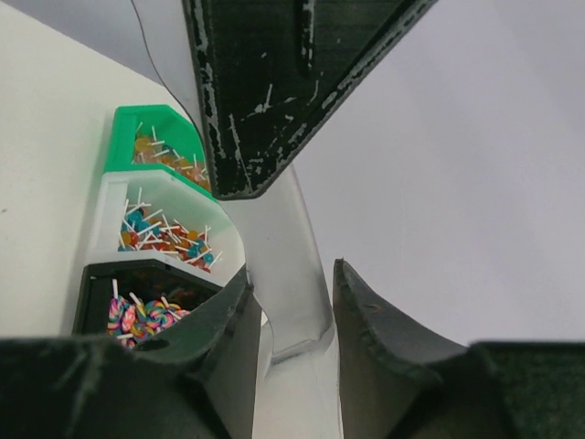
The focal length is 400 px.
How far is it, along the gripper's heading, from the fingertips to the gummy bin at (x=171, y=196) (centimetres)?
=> 25.3 cm more.
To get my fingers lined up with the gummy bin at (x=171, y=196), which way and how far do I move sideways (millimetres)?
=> Roughly 160 mm left for the gummy bin at (x=171, y=196).
